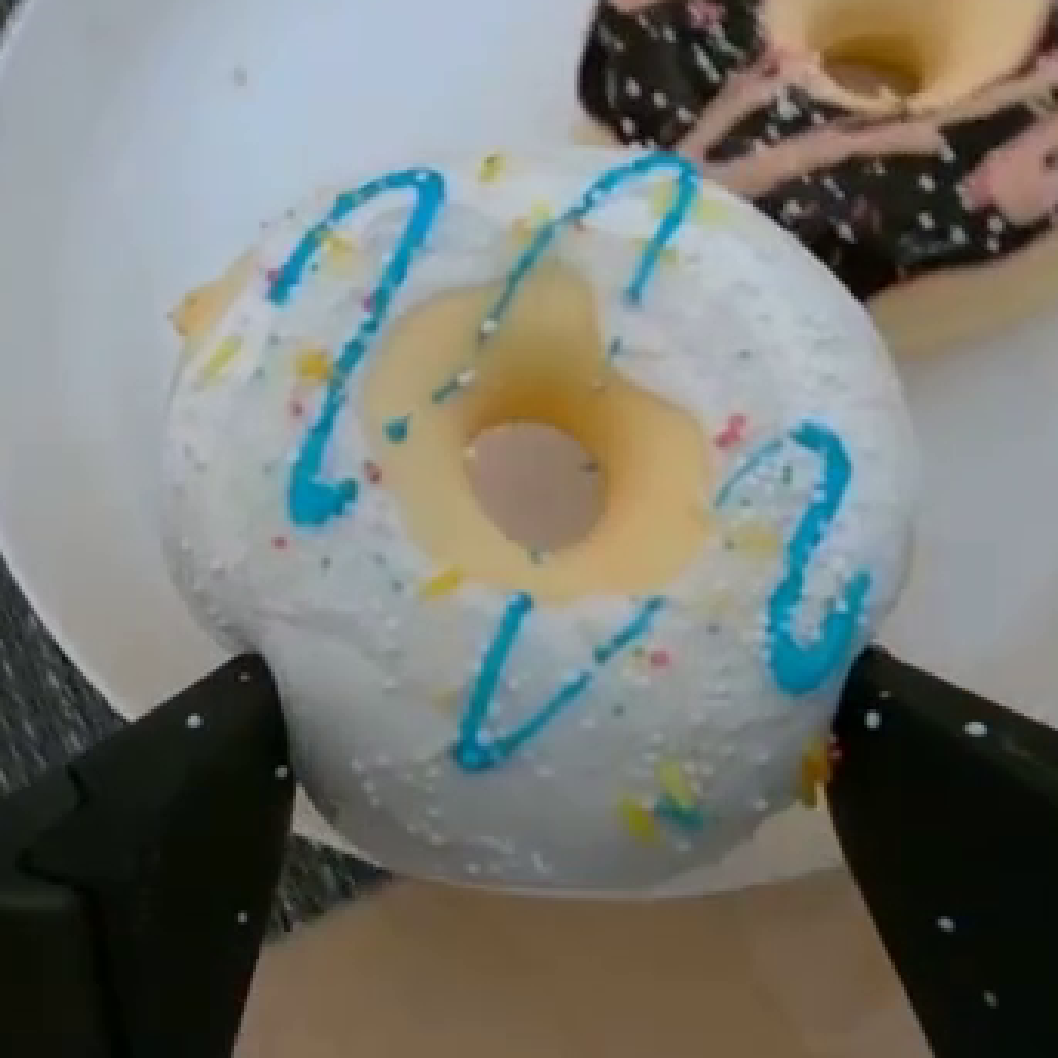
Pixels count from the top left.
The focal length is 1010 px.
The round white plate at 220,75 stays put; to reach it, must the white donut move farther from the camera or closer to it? farther
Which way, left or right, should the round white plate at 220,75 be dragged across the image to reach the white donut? right
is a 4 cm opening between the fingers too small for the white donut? yes
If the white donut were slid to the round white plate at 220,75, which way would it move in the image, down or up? up
